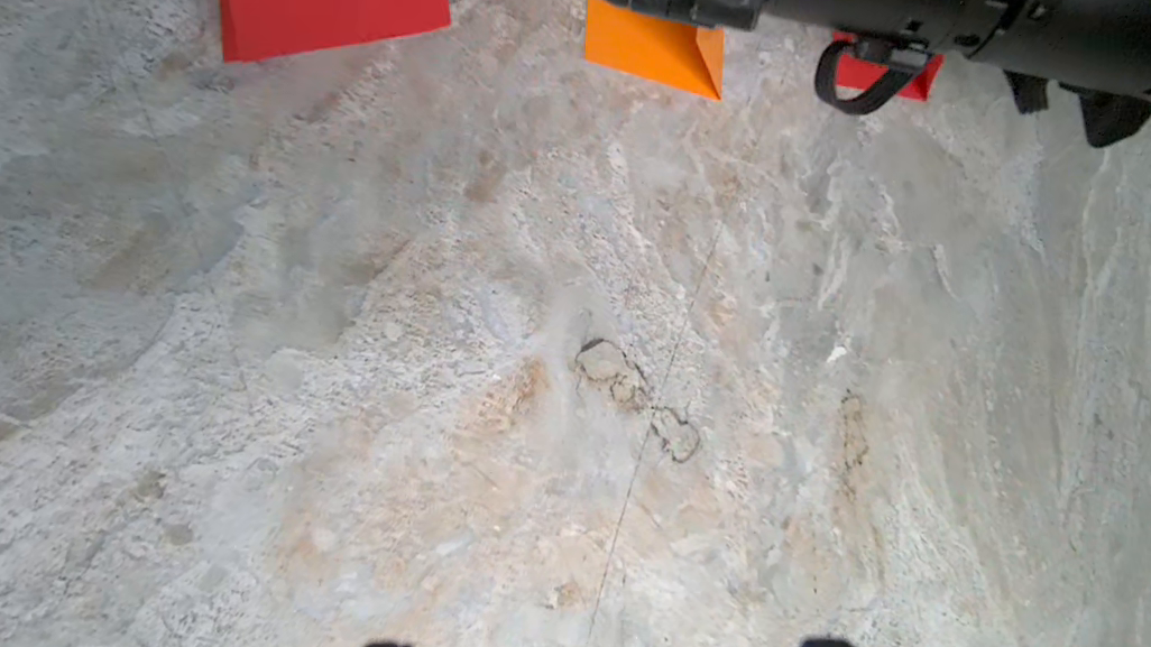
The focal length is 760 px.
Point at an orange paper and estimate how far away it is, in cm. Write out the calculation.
Pixel: (690, 73)
Edges: (586, 28), (722, 65)
Apparent span = √((722 - 586)² + (65 - 28)²) = 141 px
Actual span ≈ 5.4 cm
Distance from the camera = focal length × actual span / apparent span = 760 × 5.4 / 141 = 29.1 cm
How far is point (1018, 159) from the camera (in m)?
0.391
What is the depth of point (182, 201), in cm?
20.0
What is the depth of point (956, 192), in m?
0.362
